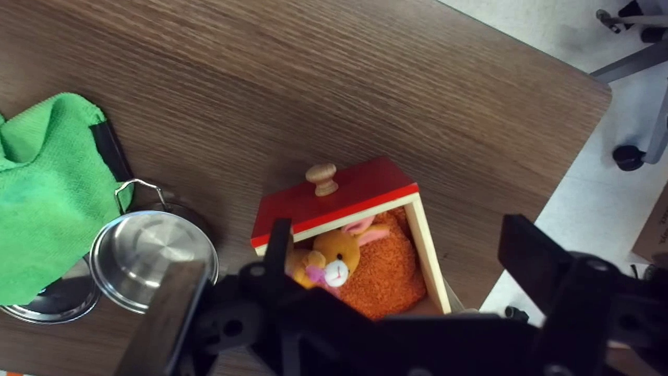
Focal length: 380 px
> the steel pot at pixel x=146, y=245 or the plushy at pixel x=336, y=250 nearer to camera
the plushy
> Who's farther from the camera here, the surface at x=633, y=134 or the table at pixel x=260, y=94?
the surface at x=633, y=134
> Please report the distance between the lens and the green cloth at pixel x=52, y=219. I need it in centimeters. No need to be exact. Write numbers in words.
thirty-two centimetres
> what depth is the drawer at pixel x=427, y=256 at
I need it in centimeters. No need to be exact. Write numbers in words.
twenty-five centimetres
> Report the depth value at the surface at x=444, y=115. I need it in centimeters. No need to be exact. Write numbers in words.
thirty-three centimetres
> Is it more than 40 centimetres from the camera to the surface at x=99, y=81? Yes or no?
no
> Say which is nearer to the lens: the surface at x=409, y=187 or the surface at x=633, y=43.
the surface at x=409, y=187
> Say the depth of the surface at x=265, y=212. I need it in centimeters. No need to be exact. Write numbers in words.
twenty-nine centimetres
